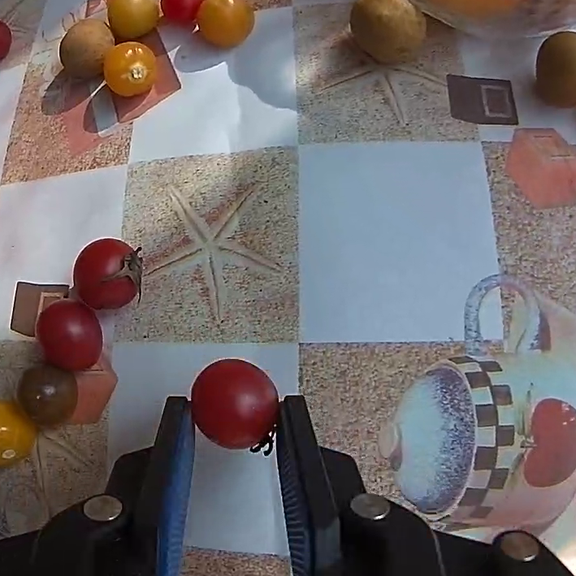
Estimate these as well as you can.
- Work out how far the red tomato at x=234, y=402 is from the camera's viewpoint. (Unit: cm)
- 12.0 cm
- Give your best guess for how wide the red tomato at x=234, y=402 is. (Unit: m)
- 0.022 m
